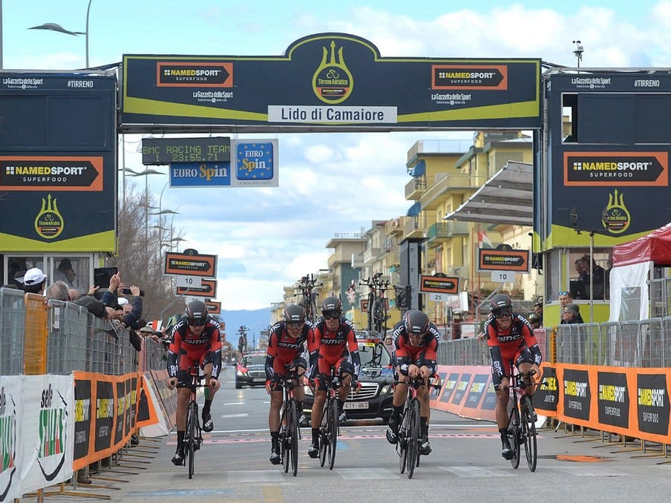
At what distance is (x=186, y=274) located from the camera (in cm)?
3203

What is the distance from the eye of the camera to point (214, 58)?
27229 mm

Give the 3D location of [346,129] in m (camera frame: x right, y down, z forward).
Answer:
(0.23, -2.63, 27.71)

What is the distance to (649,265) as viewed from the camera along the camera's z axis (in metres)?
21.5

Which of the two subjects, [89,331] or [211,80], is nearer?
[89,331]

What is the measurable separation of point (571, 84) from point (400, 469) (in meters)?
16.2

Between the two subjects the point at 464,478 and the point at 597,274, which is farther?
the point at 597,274

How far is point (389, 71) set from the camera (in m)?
27.6

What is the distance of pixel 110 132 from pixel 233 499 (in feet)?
54.2

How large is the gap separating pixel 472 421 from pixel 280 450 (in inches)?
453

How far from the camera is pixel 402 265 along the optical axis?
187 ft

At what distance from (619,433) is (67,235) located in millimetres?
13361

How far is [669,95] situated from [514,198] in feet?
25.3

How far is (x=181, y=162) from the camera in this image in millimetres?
27707

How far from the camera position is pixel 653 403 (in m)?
15.7

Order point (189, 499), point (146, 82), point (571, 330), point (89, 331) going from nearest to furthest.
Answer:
point (189, 499) → point (89, 331) → point (571, 330) → point (146, 82)

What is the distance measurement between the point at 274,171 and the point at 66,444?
17503 mm

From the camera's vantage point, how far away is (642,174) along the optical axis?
28.0 meters

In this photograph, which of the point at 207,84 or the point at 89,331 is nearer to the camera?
the point at 89,331

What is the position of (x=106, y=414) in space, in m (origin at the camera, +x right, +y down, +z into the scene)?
(-2.57, 1.83, 14.41)

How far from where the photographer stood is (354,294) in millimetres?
79638

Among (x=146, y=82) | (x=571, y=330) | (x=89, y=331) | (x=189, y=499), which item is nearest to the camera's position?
(x=189, y=499)

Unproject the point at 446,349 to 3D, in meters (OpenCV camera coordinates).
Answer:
(2.78, 2.44, 32.24)
